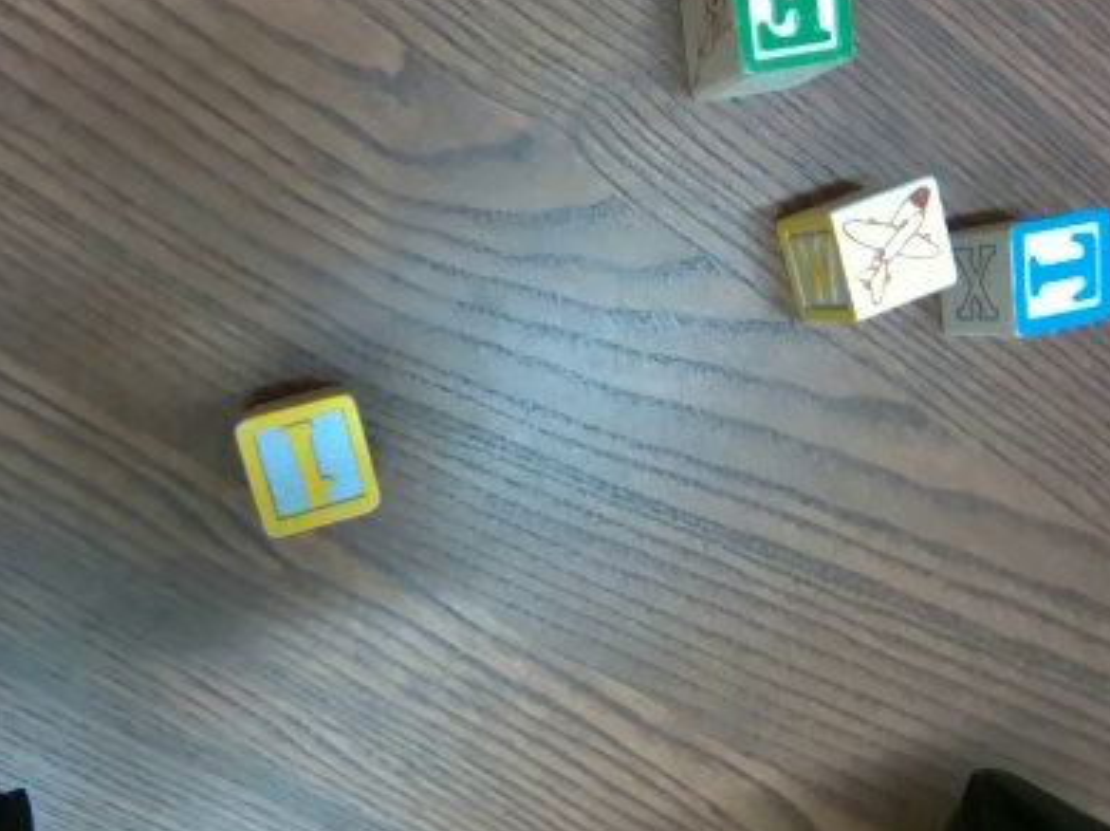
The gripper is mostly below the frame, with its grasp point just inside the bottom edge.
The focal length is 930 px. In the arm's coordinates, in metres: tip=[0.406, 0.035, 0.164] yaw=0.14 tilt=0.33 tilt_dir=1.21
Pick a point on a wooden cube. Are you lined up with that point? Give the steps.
Wooden cube: at (863, 246)
Where the gripper would land: (353, 515)
Error right in the picture ≈ 0.130 m
Error up in the picture ≈ 0.074 m
Picture right, in the arm's axes = (cos(yaw), sin(yaw)) = (cos(0.14), sin(0.14)) = (0.990, 0.140)
Picture up, in the arm's axes = (-sin(yaw), cos(yaw)) = (-0.140, 0.990)
Move = error right × picture right + error up × picture up = 0.130 × (0.990, 0.140) + 0.074 × (-0.140, 0.990) = (0.118, 0.091) m
New position = tip + move = (0.406, 0.035) + (0.118, 0.091) = (0.524, 0.126) m
Distance to move = √(0.118² + 0.091²) = 0.149 m
Lined up (within 0.02 m)? 0.149 ≥ 0.02, so no
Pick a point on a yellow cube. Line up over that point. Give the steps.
Yellow cube: at (300, 436)
Where the gripper would land: (353, 515)
Error right in the picture ≈ -0.014 m
Error up in the picture ≈ 0.025 m
Picture right, in the arm's axes = (cos(yaw), sin(yaw)) = (cos(0.14), sin(0.14)) = (0.990, 0.140)
Picture up, in the arm's axes = (-sin(yaw), cos(yaw)) = (-0.140, 0.990)
Move = error right × picture right + error up × picture up = -0.014 × (0.990, 0.140) + 0.025 × (-0.140, 0.990) = (-0.017, 0.023) m
New position = tip + move = (0.406, 0.035) + (-0.017, 0.023) = (0.389, 0.058) m
Distance to move = √((-0.017)² + 0.023²) = 0.029 m
Lined up already (within 0.02 m)? 0.029 ≥ 0.02, so no
